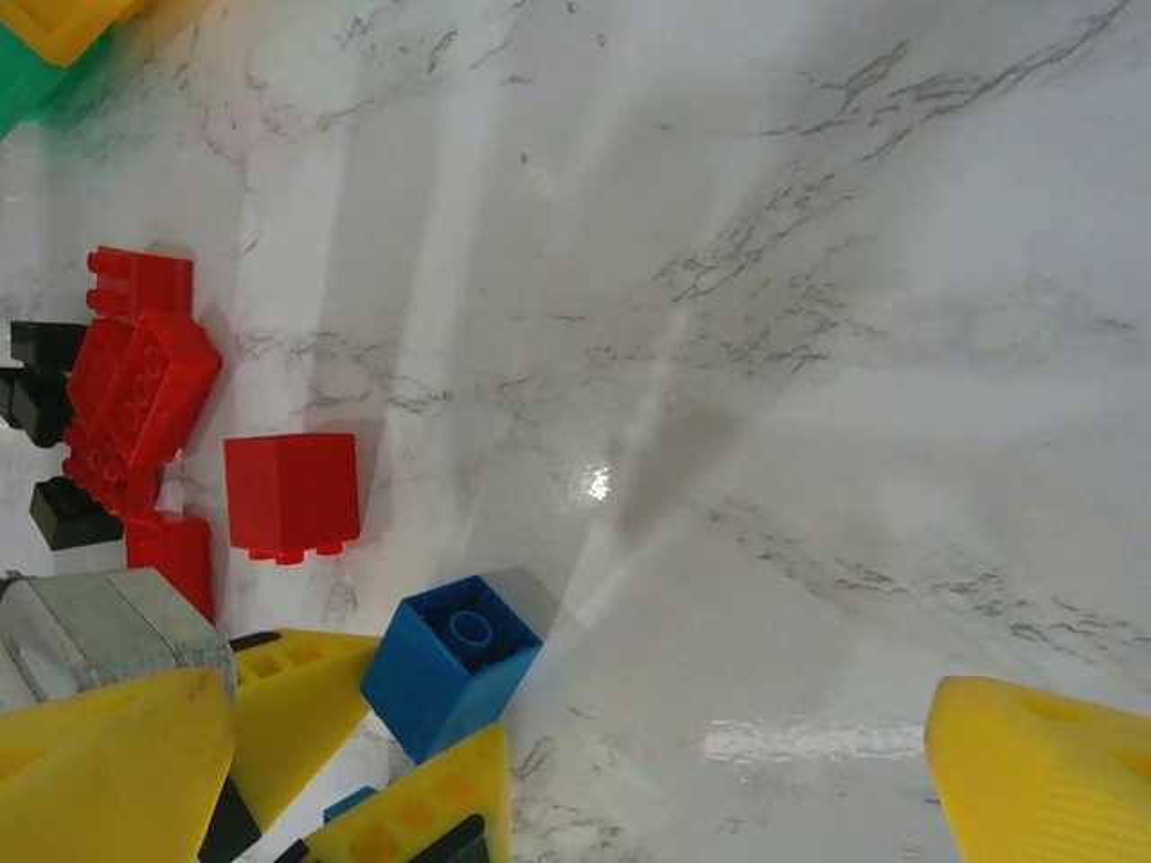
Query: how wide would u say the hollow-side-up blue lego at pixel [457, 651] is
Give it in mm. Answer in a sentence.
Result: Side to side, the width of the hollow-side-up blue lego at pixel [457, 651] is about 48 millimeters.
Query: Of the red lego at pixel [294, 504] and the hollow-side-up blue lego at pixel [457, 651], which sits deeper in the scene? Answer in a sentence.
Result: Looking at the red lego at pixel [294, 504] and the hollow-side-up blue lego at pixel [457, 651], the one further back is the red lego.
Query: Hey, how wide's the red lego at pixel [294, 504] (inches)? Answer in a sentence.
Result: To fit around the red lego at pixel [294, 504], the fingers should spread 1.7 inches.
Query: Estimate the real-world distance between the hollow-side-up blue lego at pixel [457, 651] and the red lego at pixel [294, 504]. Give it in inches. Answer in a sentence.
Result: distance from the hollow-side-up blue lego at pixel [457, 651] to the red lego at pixel [294, 504] is roughly 3.1 inches
